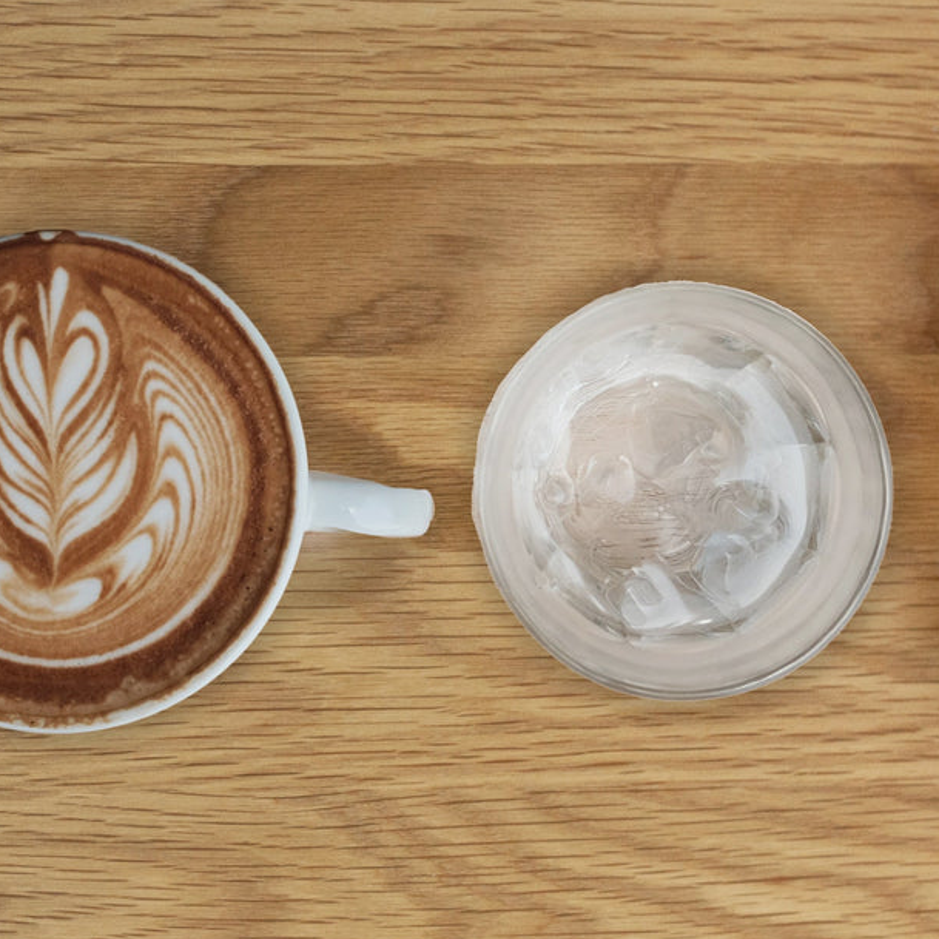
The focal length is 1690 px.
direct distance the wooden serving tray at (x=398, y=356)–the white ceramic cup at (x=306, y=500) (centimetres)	4
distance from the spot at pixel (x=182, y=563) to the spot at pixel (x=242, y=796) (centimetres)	6
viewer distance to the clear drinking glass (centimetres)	36
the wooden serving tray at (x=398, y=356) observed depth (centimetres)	36
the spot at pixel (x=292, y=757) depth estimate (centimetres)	36
